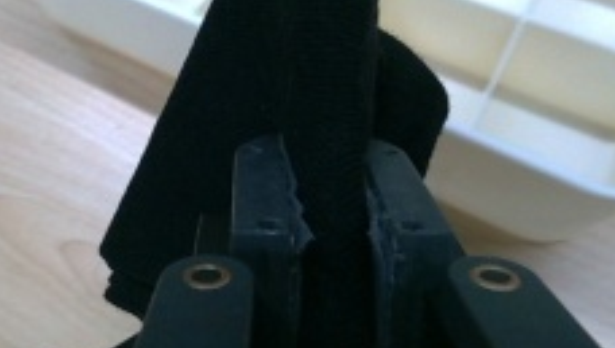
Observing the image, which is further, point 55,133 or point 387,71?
point 55,133

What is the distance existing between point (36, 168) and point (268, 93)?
7.67 inches

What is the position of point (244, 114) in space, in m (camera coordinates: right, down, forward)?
(-0.013, -0.012, 0.116)

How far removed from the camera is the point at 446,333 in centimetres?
7.1

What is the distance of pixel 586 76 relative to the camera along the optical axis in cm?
23.0

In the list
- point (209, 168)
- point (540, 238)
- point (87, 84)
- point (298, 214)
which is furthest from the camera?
point (87, 84)

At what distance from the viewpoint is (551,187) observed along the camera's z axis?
177mm

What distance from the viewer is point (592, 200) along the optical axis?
0.571 ft

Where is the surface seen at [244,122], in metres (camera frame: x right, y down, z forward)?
(-0.013, -0.010, 0.116)

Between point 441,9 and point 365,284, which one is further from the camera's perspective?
point 441,9

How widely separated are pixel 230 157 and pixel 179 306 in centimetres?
5.7

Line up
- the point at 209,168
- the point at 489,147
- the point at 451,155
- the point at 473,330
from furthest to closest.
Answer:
the point at 451,155, the point at 489,147, the point at 209,168, the point at 473,330

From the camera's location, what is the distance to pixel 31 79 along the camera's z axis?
0.930 ft

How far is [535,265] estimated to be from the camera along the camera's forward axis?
23.5 cm

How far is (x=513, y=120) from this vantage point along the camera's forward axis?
0.258 meters

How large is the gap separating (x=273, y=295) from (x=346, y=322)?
1.2cm

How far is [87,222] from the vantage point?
9.99 inches

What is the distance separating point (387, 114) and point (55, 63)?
0.221 meters

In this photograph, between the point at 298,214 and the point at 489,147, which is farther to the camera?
the point at 489,147

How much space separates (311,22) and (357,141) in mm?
19

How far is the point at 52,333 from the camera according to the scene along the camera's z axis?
0.237 meters

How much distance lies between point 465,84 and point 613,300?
104mm

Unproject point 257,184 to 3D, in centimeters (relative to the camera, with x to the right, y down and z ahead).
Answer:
(-0.8, 0.2, 8.9)
